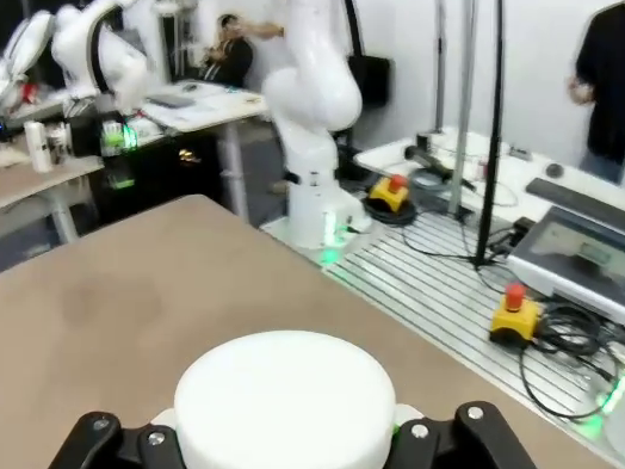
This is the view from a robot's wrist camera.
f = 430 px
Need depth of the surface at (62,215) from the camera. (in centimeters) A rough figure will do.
Roughly 156 cm.
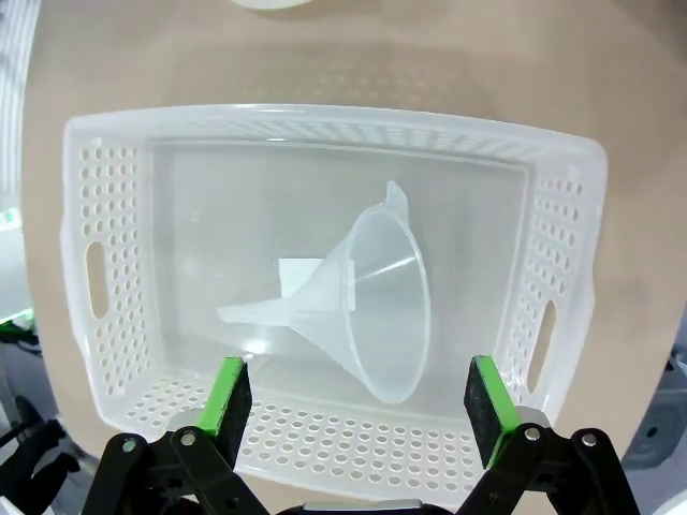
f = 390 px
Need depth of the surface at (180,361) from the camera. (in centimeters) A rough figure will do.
Roughly 29 cm.
